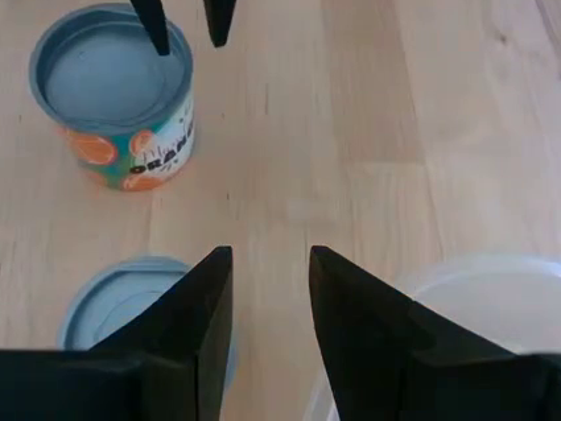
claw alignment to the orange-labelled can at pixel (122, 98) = 0.053m to the left and 0.031m up
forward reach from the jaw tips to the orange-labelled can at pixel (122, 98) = 0.077m
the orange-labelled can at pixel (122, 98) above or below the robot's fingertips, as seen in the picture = above
